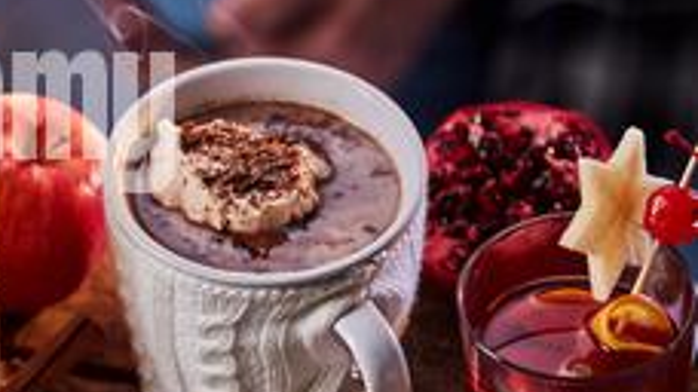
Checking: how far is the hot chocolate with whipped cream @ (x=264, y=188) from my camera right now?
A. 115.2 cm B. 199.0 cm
A
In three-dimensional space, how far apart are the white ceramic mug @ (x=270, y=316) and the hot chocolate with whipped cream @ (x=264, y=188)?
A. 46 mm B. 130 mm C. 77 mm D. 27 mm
A
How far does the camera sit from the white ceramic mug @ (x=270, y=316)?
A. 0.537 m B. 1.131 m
B
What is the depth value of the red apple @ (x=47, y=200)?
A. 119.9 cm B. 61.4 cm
A
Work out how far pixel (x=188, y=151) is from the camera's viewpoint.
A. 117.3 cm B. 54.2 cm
A
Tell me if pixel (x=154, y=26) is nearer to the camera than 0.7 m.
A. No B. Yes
A
